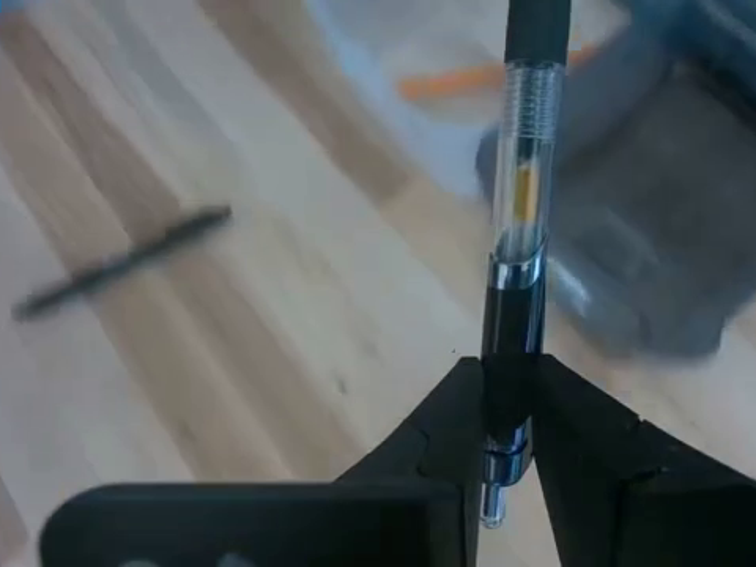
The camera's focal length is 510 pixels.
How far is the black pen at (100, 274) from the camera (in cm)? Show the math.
True span ≈ 14.6 cm
Edges: (14, 317), (231, 210)
Span in the image = √((231 - 14)² + (317 - 210)²) = 242 px
Distance = focal length × true span / span in the image = 510 × 14.6 / 242 = 30.8 cm
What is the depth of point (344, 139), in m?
0.336
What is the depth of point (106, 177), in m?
0.337
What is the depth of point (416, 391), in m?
0.287
